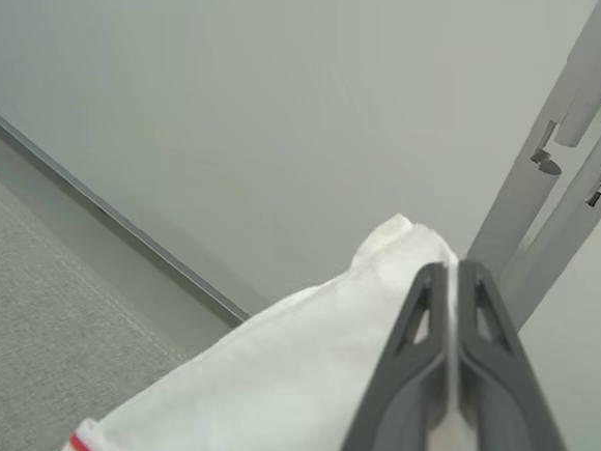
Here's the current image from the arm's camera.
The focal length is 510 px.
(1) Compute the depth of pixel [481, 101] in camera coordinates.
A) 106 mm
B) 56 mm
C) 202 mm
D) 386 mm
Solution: D) 386 mm
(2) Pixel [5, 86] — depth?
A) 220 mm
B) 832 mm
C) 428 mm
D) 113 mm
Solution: B) 832 mm
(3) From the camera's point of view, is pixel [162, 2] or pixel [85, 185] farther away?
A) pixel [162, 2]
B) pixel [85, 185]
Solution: B) pixel [85, 185]
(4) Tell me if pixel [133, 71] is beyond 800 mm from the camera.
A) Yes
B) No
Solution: B) No
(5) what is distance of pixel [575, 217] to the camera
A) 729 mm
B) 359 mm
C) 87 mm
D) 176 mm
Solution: B) 359 mm
